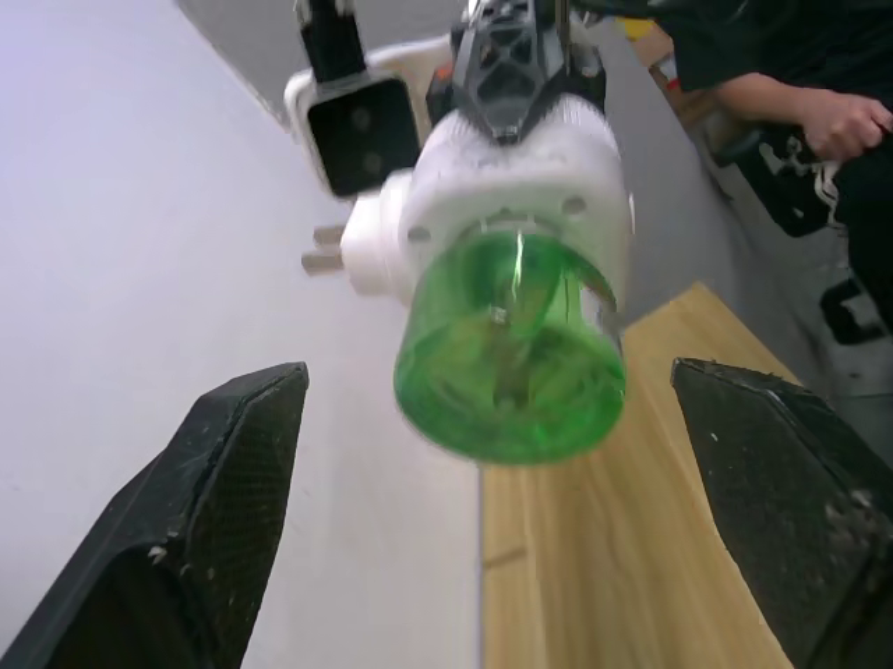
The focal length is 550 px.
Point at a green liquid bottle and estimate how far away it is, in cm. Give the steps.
Pixel: (504, 310)
Endpoints: (509, 232), (509, 463)
Size in the image = 463 - 232 = 231 px
Actual size ~ 4.6 cm
Depth = focal length * actual size / size in the image = 550 * 4.6 / 231 = 11.0 cm
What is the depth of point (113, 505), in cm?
6.2
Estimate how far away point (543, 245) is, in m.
0.110
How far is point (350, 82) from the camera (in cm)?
20.7
